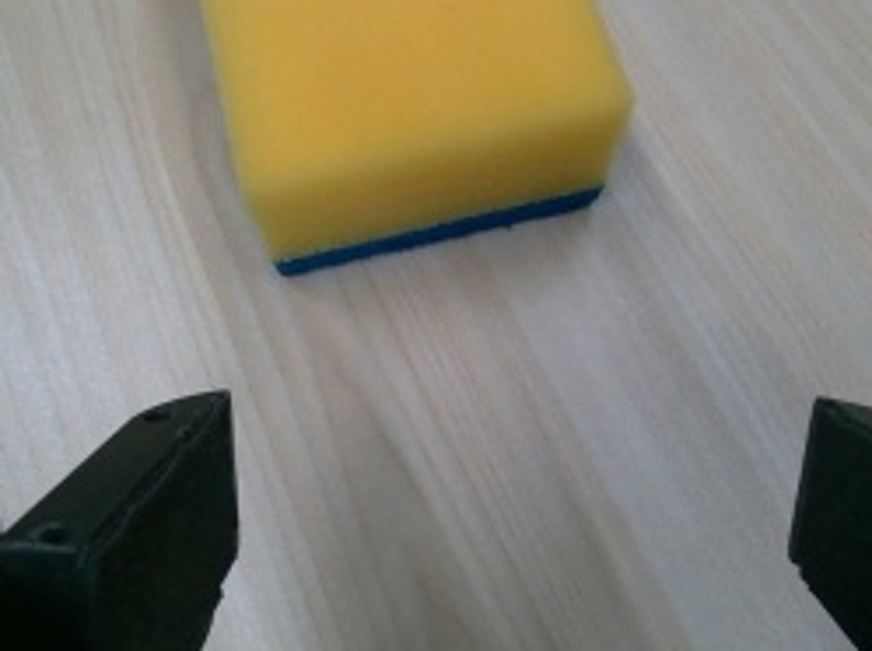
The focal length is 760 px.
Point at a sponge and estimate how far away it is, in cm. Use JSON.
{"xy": [407, 92], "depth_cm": 12.9}
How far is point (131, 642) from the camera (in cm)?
6.9
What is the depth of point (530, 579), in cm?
14.1
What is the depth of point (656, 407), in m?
0.149
